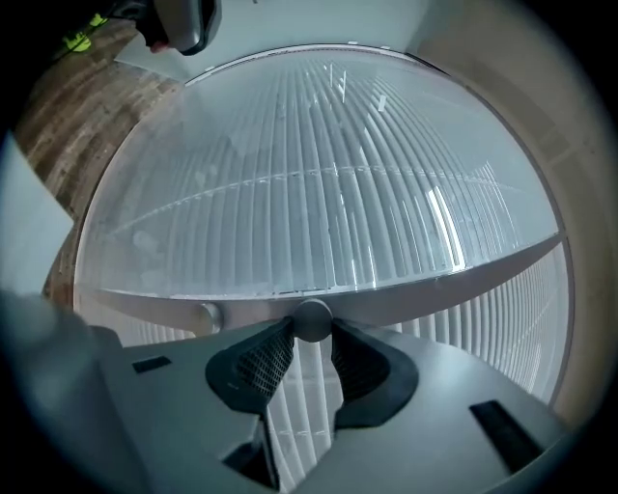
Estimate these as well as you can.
- Tell me the distance from the viewpoint to the small round knob at (313, 319). In millimetres, please.
= 104
- Of the point at (391, 131) and the point at (244, 301), which sits deeper in the scene?
= point at (391, 131)
- What's the camera's distance to the point at (398, 321)? In millimetres, please.
= 103
